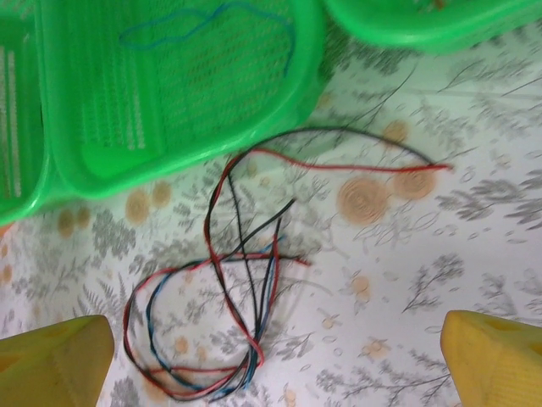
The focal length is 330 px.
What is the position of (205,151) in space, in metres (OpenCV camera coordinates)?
(-0.044, -0.033, 0.213)

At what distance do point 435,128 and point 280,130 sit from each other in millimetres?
122

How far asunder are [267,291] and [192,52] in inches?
10.21

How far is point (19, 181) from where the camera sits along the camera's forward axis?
19.11 inches

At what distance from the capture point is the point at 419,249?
0.238 metres

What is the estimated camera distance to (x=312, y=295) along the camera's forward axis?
275mm

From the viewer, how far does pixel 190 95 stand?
0.350m

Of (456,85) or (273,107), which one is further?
(456,85)

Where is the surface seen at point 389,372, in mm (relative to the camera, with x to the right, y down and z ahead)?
(86, 125, 242)

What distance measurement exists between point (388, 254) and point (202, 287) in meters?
0.183

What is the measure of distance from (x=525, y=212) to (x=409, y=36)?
0.457 feet

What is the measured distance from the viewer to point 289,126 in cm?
27.7

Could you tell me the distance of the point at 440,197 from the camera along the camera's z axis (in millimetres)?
233

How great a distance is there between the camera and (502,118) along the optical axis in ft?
0.717

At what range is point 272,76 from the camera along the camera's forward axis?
30.3 centimetres

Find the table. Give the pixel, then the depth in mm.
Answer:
(406,280), 241 mm

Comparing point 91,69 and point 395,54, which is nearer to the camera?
point 395,54

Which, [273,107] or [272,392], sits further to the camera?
[272,392]
